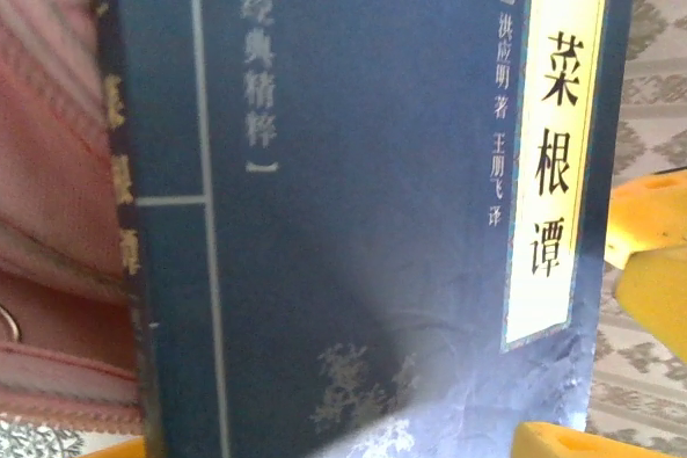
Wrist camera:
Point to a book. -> 358,232
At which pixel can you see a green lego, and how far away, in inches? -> I don't see the green lego anywhere in the frame.
